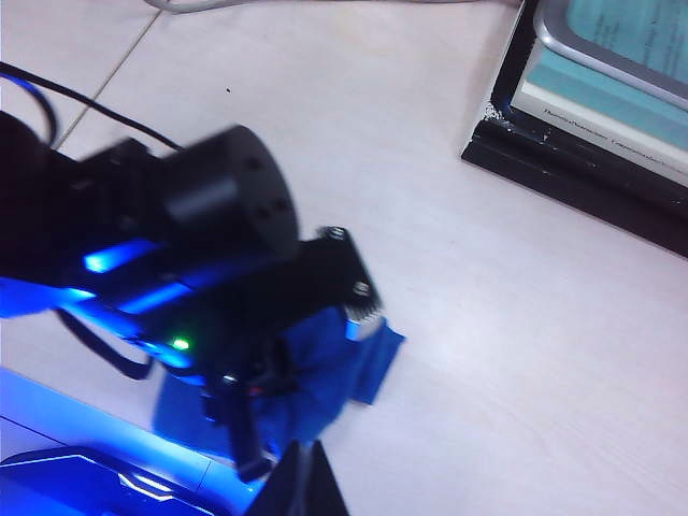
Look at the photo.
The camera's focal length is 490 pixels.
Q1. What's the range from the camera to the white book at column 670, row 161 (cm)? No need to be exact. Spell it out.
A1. forty-two centimetres

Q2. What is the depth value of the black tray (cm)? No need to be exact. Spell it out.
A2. forty-four centimetres

